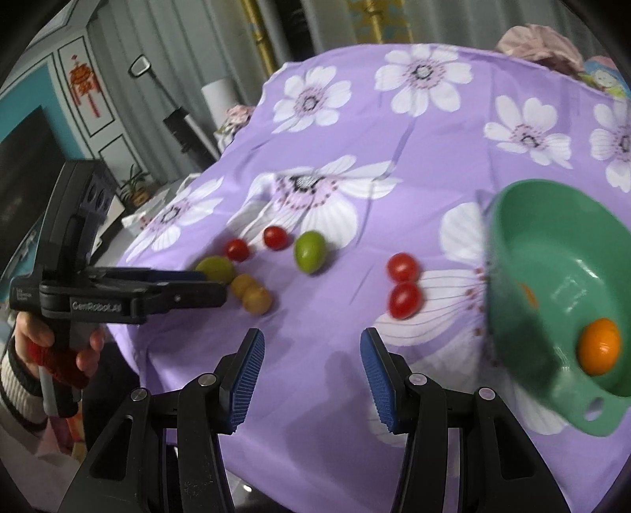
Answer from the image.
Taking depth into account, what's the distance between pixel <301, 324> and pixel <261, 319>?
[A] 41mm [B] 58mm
[A]
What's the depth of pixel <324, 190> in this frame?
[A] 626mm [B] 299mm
[B]
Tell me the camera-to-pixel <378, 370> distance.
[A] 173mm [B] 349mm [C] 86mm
[C]
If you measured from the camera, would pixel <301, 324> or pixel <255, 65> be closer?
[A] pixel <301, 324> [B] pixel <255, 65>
[A]
